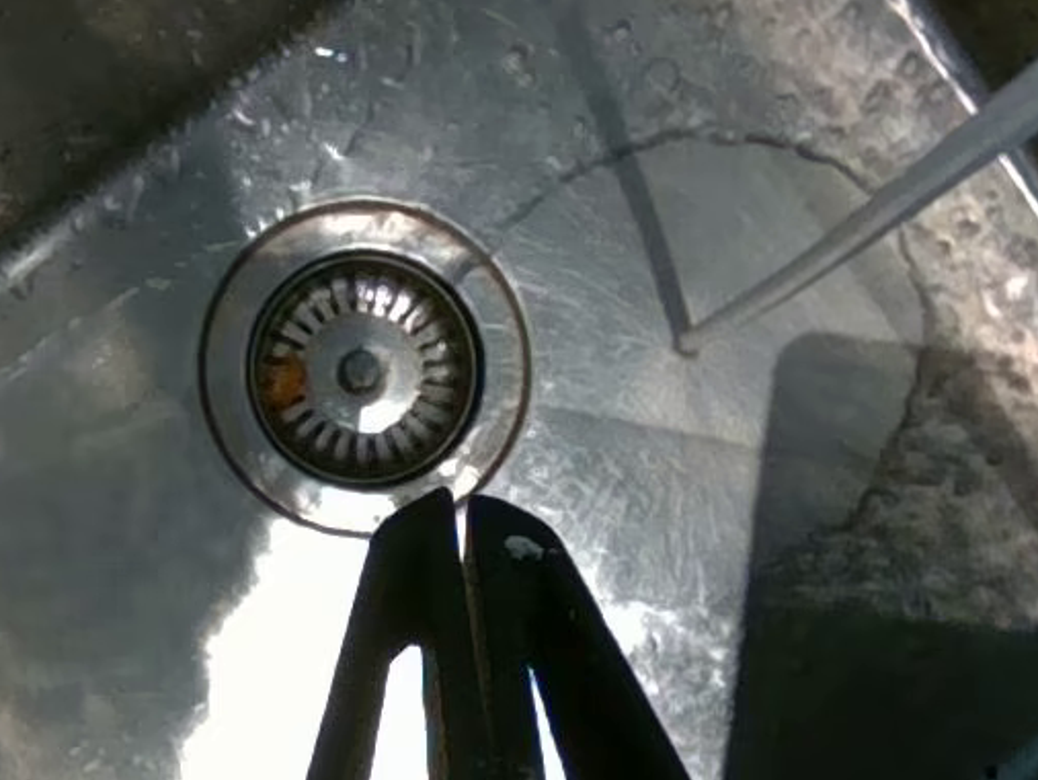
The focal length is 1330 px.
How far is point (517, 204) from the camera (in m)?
0.452
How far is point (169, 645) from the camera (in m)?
0.464
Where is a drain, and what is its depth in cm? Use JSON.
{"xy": [368, 337], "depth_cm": 46.2}
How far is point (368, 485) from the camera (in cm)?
46.8
